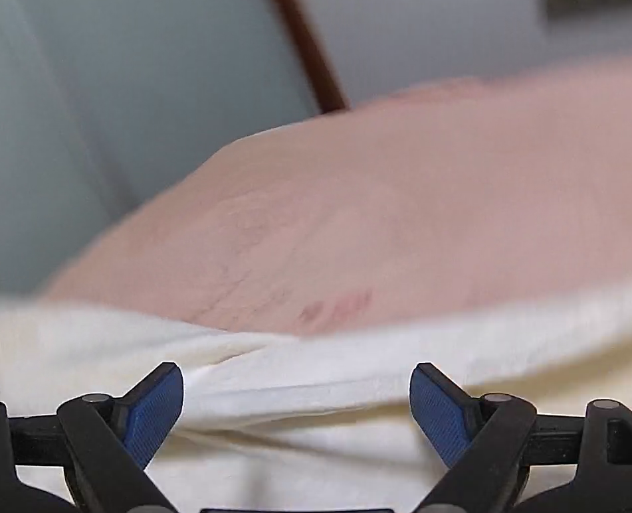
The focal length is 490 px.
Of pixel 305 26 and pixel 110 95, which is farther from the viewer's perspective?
pixel 305 26

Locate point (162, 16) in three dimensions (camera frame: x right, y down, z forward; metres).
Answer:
(-0.414, -0.654, 1.198)

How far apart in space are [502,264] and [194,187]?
0.537 metres

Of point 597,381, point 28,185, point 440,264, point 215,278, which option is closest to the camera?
point 597,381

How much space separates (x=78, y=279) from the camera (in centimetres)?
60.9

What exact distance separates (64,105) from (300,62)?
0.913m

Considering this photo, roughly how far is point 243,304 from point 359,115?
402 mm

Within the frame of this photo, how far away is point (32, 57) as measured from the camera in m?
0.903

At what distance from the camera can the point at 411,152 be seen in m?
0.507

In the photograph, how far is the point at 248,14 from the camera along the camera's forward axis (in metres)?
1.460

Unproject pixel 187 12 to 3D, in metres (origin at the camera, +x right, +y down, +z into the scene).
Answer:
(-0.363, -0.695, 1.263)

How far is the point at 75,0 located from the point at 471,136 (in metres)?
1.025

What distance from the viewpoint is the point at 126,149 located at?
109.6cm

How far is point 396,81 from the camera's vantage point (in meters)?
1.576

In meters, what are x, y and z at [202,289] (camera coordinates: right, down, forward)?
(-0.104, 0.030, 0.447)

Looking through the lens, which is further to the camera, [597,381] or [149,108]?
[149,108]

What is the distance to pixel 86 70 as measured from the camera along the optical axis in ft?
3.334

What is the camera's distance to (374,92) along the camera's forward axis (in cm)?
164.2

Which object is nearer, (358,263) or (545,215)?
(545,215)

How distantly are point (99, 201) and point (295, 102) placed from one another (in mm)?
812

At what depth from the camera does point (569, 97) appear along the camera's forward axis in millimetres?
463

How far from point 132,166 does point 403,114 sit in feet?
2.403

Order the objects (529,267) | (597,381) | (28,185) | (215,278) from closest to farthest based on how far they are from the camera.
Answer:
(597,381) < (529,267) < (215,278) < (28,185)
